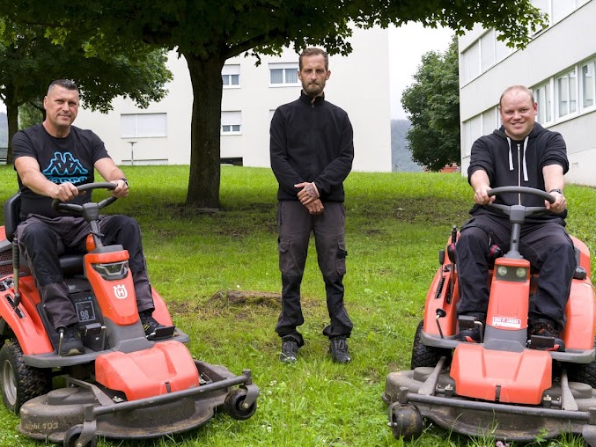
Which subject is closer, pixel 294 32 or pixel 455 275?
pixel 455 275

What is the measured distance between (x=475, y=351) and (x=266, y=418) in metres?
1.16

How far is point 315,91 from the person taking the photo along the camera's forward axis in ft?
17.6

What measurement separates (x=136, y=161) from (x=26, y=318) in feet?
143

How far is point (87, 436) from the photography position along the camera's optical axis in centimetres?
367

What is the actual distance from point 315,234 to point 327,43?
912 centimetres

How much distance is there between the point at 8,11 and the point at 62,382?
371 inches

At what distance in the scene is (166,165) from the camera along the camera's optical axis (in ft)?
95.8

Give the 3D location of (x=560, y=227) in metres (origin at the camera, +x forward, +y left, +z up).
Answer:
(4.72, -1.52, -0.02)

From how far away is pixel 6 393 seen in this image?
4594 mm

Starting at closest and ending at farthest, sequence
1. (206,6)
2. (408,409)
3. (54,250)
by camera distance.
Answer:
(408,409)
(54,250)
(206,6)

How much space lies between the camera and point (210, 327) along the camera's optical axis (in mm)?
6424

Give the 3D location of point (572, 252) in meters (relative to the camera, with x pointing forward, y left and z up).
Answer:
(4.50, -1.51, -0.16)

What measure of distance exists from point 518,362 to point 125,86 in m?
28.1

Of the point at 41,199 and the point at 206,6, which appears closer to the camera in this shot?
the point at 41,199

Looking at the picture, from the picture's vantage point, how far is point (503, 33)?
1368 cm

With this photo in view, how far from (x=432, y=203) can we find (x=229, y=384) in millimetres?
11005

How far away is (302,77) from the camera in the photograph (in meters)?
5.42

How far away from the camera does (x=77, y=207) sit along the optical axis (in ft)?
15.0

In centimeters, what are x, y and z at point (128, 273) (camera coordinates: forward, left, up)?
(447, 93, -27)

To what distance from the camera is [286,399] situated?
462 cm

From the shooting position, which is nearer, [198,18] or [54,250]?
[54,250]

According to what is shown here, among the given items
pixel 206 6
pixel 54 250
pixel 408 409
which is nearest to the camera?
pixel 408 409
